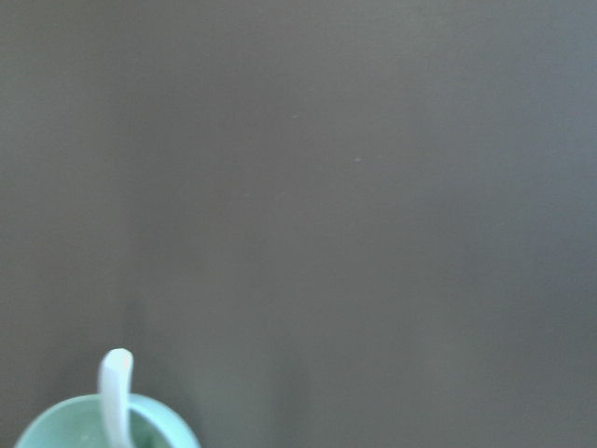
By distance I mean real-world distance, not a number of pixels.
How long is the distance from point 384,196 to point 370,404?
0.139m

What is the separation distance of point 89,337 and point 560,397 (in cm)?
32.9

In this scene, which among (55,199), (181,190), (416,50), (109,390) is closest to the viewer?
(109,390)

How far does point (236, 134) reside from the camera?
0.319 metres

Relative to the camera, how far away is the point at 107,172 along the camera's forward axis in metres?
0.338

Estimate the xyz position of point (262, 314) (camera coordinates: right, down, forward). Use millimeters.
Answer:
(-26, 65, 305)

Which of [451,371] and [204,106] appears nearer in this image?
[451,371]

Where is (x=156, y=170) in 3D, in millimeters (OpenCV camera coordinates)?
(-110, -40, 330)

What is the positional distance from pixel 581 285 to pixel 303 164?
0.635ft

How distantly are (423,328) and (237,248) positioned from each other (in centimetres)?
13.9

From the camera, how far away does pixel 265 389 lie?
0.985ft

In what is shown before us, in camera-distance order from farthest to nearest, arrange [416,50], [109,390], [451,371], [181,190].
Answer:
[181,190], [416,50], [451,371], [109,390]

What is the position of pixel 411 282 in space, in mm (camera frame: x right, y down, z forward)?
(74, 40, 286)

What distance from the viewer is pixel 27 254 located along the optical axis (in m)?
0.347

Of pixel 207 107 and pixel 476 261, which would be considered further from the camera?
pixel 207 107

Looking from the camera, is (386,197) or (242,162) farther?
(242,162)

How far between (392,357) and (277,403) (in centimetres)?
8.6

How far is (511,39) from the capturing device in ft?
0.938

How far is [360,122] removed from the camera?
0.301 m

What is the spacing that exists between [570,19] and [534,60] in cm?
3.5

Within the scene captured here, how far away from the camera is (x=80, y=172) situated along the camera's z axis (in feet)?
1.125

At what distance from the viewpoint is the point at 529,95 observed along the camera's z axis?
0.281m

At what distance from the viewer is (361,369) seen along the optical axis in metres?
0.288
